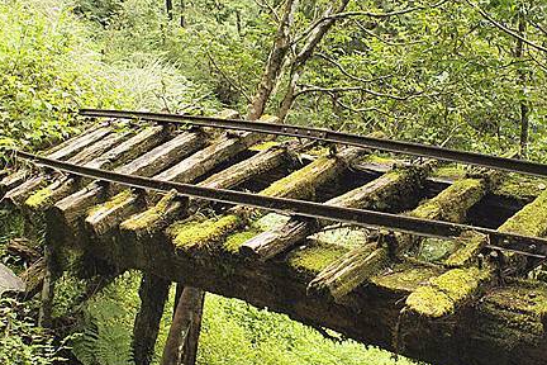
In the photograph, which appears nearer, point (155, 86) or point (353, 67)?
point (353, 67)

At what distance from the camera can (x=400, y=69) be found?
8610 millimetres

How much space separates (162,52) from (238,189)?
1035 cm

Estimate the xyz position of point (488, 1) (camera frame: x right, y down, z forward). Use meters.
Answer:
(2.12, -1.79, 5.89)

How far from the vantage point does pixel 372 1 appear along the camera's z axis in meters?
10.5

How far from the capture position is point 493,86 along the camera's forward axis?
6614 mm

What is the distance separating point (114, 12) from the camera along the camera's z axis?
19672mm

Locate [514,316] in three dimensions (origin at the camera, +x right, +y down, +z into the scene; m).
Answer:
(1.20, 0.66, 2.98)

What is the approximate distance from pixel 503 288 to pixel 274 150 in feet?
9.55

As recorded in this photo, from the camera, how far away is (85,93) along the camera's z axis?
8933mm

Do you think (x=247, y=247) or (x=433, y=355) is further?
(x=247, y=247)

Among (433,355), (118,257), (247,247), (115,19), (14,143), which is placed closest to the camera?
(433,355)

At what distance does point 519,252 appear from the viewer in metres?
3.30

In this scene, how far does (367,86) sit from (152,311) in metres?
4.60

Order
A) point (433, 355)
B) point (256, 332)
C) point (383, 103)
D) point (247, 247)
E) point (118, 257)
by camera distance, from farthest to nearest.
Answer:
1. point (256, 332)
2. point (383, 103)
3. point (118, 257)
4. point (247, 247)
5. point (433, 355)

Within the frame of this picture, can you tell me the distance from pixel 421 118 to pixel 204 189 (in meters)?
4.51

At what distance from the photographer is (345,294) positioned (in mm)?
3415

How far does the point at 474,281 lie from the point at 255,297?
1662 mm

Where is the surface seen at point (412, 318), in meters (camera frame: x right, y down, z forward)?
(0.66, 0.65, 2.91)

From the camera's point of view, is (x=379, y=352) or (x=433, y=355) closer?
(x=433, y=355)

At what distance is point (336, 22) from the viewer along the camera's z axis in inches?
401

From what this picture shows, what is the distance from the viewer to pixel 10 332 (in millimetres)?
5517

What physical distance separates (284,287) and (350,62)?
5973mm
